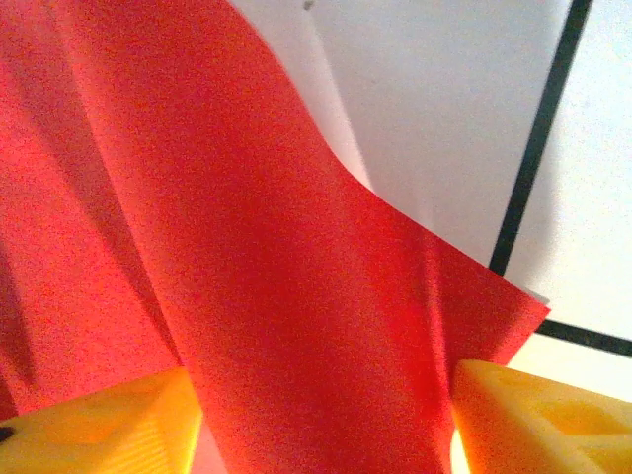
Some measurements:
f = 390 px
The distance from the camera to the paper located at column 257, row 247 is 8.9 centimeters.
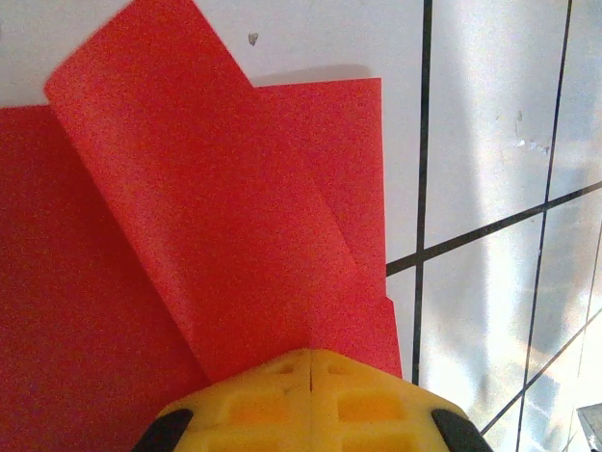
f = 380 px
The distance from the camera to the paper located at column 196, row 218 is 6.7 centimeters.
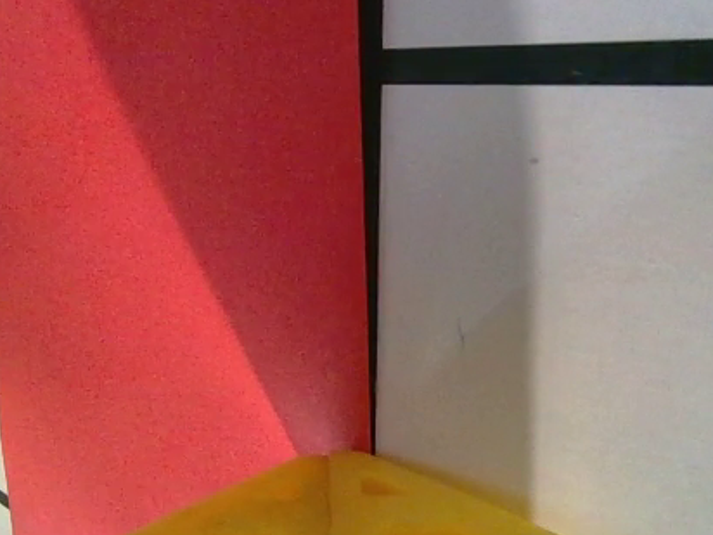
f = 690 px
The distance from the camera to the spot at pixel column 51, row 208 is 12.3 centimeters.
